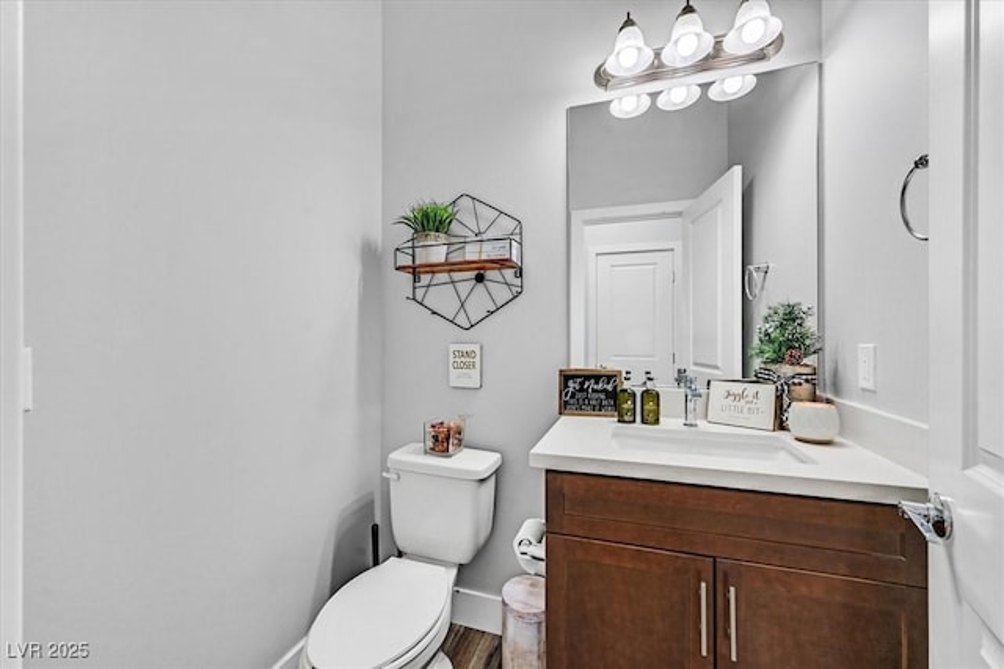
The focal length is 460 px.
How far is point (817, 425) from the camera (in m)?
1.25
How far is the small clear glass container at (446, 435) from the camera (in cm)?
175.7
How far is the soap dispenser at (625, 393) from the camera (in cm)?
158.6
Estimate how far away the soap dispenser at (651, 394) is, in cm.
156.7
